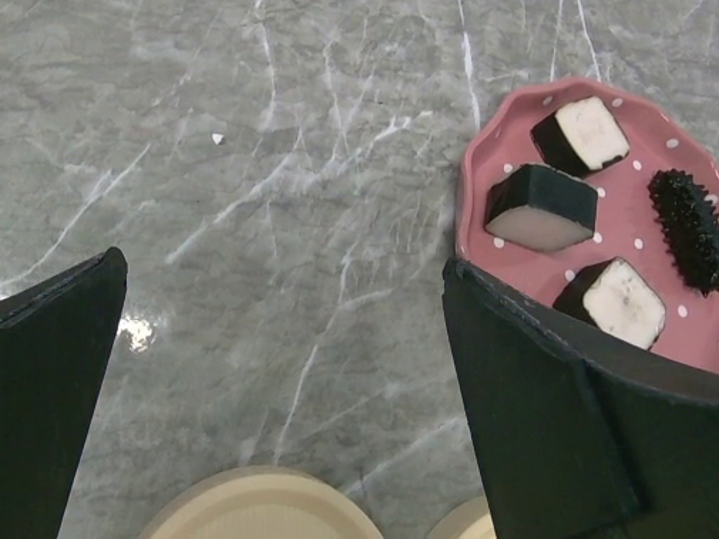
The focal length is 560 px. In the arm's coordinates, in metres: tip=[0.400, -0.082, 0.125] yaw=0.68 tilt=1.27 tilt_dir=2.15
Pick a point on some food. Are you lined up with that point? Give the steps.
Food: pixel (580, 140)
Spot straight below the gripper: (217, 327)
Error right in the image ≈ 0.182 m
Error up in the image ≈ 0.105 m
Image right, in the arm's axes = (cos(yaw), sin(yaw)) = (cos(0.68), sin(0.68)) = (0.778, 0.629)
Image up, in the arm's axes = (-sin(yaw), cos(yaw)) = (-0.629, 0.778)
Move = error right · image right + error up · image up = 0.182 · (0.778, 0.629) + 0.105 · (-0.629, 0.778) = (0.076, 0.196) m
Target = tip + move = (0.400, -0.082) + (0.076, 0.196) = (0.476, 0.114) m
Length of the move = √(0.076² + 0.196²) = 0.210 m
Lined up (within 0.02 m)? 0.210 ≥ 0.02, so no
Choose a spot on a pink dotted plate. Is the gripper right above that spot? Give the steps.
Pink dotted plate: pixel (712, 333)
Spot straight below the gripper: (217, 327)
Error right in the image ≈ 0.276 m
Error up in the image ≈ 0.009 m
Image right, in the arm's axes = (cos(yaw), sin(yaw)) = (cos(0.68), sin(0.68)) = (0.778, 0.629)
Image up, in the arm's axes = (-sin(yaw), cos(yaw)) = (-0.629, 0.778)
Move = error right · image right + error up · image up = 0.276 · (0.778, 0.629) + 0.009 · (-0.629, 0.778) = (0.209, 0.181) m
Target = tip + move = (0.400, -0.082) + (0.209, 0.181) = (0.609, 0.099) m
Length of the move = √(0.209² + 0.181²) = 0.276 m
Lined up (within 0.02 m)? 0.276 ≥ 0.02, so no
